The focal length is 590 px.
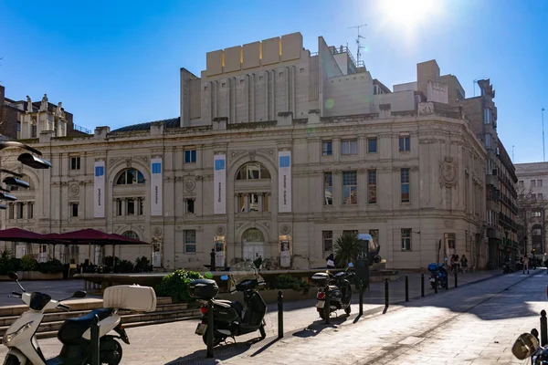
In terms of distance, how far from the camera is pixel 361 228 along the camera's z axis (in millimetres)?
44750

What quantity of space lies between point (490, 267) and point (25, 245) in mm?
43825

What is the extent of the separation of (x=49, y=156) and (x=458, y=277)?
36.2 meters

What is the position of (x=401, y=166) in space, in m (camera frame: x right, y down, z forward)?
(9.64, -1.21, 44.31)

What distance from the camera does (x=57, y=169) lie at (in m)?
52.0

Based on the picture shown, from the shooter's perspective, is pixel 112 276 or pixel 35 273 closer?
pixel 112 276

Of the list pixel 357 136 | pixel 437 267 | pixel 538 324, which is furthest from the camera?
pixel 357 136

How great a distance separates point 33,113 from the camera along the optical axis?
65500 mm

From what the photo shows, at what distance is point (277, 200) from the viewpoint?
46.7 m

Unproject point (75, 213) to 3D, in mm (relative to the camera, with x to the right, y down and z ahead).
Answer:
(-17603, 2711, 51906)

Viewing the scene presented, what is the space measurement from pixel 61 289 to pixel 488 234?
48346 millimetres

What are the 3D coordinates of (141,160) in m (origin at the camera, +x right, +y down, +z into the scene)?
(-11.42, -1.92, 50.34)

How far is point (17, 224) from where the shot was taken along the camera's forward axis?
52.3m

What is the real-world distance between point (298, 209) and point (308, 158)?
4.10 meters

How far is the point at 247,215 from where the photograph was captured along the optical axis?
47.2 metres

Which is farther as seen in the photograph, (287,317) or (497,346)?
(287,317)

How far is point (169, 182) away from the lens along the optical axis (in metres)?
49.5

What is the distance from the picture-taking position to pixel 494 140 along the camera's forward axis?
68.3m

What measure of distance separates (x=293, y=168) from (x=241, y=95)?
40.0 ft

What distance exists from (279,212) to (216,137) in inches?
329

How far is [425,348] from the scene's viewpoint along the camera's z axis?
1094cm

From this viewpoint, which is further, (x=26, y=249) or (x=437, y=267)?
(x=26, y=249)

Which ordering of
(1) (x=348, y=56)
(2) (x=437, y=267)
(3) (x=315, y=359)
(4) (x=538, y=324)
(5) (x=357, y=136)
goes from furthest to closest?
(1) (x=348, y=56)
(5) (x=357, y=136)
(2) (x=437, y=267)
(4) (x=538, y=324)
(3) (x=315, y=359)
